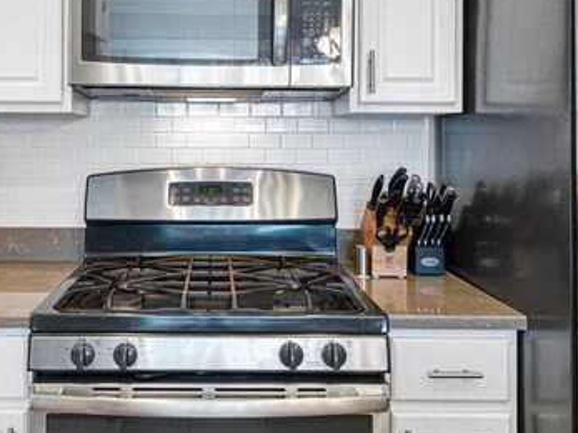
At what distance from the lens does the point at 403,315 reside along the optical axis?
5.29 ft

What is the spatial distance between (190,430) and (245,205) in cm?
79

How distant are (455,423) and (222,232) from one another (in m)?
0.87

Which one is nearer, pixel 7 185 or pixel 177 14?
pixel 177 14

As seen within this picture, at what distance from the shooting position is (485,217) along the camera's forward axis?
1.88 m

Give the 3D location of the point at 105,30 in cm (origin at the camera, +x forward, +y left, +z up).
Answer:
(178, 50, 51)

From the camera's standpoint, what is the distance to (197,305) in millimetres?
1642

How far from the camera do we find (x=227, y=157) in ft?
7.18

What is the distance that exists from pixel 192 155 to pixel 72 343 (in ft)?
2.79

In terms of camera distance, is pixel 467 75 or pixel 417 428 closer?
pixel 417 428

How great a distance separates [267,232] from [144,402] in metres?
0.78

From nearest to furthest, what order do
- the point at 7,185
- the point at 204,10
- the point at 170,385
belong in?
the point at 170,385
the point at 204,10
the point at 7,185

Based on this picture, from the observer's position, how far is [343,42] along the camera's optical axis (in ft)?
6.06

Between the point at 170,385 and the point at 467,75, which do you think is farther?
the point at 467,75

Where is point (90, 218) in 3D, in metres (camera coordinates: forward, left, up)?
(2.08, 0.62, -0.01)

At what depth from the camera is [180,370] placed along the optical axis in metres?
1.53

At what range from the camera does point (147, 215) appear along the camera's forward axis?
82.5 inches

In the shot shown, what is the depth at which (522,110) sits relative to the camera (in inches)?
65.0

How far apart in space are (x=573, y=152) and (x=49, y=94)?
4.31ft

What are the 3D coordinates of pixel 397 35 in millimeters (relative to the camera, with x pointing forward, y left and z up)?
(1899, -299, 504)

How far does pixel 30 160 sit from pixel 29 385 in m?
0.87

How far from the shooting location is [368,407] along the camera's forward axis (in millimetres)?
1559

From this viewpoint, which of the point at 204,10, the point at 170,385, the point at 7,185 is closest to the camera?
the point at 170,385
